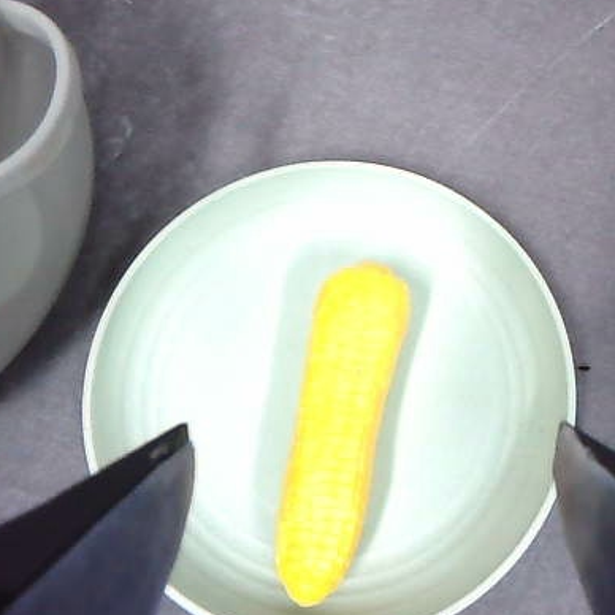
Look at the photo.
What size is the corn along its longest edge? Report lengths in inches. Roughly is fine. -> Around 5 in long.
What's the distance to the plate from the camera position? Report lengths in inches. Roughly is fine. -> Roughly 13 in from the viewpoint.
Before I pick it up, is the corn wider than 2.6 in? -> Nope
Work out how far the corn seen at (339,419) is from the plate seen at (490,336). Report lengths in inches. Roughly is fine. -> Somewhere around 3 in.
